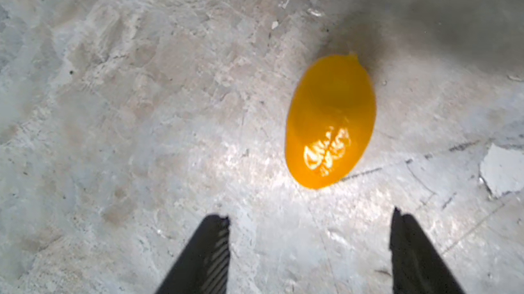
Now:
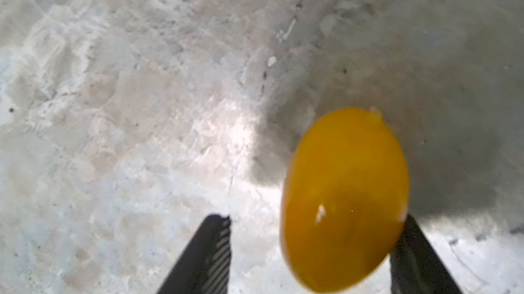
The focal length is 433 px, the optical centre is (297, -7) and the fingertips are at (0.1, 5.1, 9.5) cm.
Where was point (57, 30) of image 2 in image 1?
[113, 6]
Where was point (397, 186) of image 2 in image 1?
[368, 115]
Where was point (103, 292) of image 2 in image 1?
[136, 225]
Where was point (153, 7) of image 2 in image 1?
out of view
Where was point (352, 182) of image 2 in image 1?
[335, 114]
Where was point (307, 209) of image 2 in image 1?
[301, 138]
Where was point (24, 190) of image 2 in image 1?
[76, 139]
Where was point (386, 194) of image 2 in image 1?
[360, 122]
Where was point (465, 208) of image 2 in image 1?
[416, 132]
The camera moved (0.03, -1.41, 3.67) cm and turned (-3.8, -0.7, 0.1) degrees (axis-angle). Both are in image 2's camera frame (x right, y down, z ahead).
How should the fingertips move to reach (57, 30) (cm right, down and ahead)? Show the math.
Match in image 1: (113, 6)
Lens distortion: small
With the camera's turn undone = (113, 6) rotated by (3.8, 0.7, -0.1) degrees = (119, -22)
Parallax in x = 119 − 57 = 62 px
Pixels from centre = 119 − 297 = -178 px
Depth = (focal length × move right − pixels from centre × move ahead) / parallax = (433 × 0.03 − (-178) × 3.67) / 62 = (12.99 − (-653.26)) / 62 = 666.25 / 62 = 10.7 cm
Right of the camera = (x − centre x) × depth / focal length = (57 − 297) × 10.7 / 433 = -5.9 cm
Down from the camera = (y − centre y) × depth / focal length = (30 − (-7)) × 10.7 / 433 = 0.9 cm
Offset = (right, down, depth) − fingertips = (-5.9, 0.9, 10.7) − (0.1, 5.1, 9.5) = (-6.0, -4.2, 1.2) cm
Would closing now pinch that exact spot? no
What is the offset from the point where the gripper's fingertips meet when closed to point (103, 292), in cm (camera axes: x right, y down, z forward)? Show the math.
Match in image 1: (136, 225)
Lens distortion: small
With the camera's turn undone = (136, 225) rotated by (3.8, 0.7, -0.1) degrees = (147, 189)
Parallax in y = 189 − 292 = -103 px
Pixels from centre = 189 − (-7) = 196 px
Depth = (focal length × move down − pixels from centre × move ahead) / parallax = (433 × (-1.41) − 196 × 3.67) / (-103) = (-610.53 − 719.32) / (-103) = -1329.85 / (-103) = 12.9 cm
Right of the camera ≈ -5.8 cm
Down from the camera ≈ 8.4 cm
Offset = (right, down, depth) − fingertips = (-5.8, 8.4, 12.9) − (0.1, 5.1, 9.5) = (-5.9, 3.3, 3.4) cm
Would closing now pinch that exact spot? no
